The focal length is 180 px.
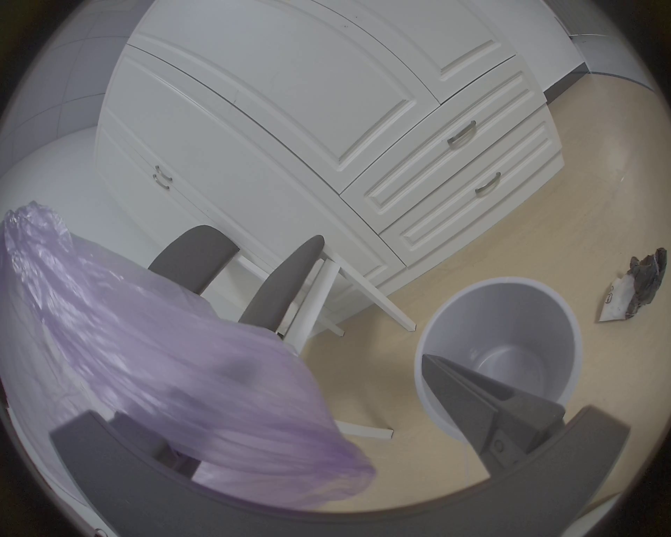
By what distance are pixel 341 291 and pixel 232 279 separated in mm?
513

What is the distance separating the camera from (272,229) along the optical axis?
621 millimetres

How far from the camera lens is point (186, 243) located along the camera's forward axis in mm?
524

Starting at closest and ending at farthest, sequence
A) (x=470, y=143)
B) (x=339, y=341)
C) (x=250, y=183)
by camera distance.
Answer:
(x=470, y=143), (x=250, y=183), (x=339, y=341)

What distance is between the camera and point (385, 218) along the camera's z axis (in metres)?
0.556

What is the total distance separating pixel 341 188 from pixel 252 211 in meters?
0.316

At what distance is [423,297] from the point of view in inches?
24.13

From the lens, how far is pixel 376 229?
58.3 centimetres

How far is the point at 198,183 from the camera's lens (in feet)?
1.727

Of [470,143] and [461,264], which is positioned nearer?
[470,143]

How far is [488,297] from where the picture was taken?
24.1 cm

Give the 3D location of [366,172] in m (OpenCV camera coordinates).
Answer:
(0.089, -0.277, 0.479)

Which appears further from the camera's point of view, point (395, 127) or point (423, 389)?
point (395, 127)

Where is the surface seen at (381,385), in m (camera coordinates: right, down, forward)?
(0.144, 0.368, 0.506)

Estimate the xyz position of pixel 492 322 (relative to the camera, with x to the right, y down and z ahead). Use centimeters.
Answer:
(29.6, 10.1, 26.9)

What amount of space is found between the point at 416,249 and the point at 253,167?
24.05 inches

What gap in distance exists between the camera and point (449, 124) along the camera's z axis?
36.1 centimetres

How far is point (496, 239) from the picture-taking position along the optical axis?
48.9 cm

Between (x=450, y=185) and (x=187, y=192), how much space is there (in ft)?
3.045

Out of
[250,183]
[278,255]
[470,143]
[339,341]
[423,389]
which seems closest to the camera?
[423,389]

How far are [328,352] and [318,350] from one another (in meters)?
0.090

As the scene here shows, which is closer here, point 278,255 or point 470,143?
point 470,143

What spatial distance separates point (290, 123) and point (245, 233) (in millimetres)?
412
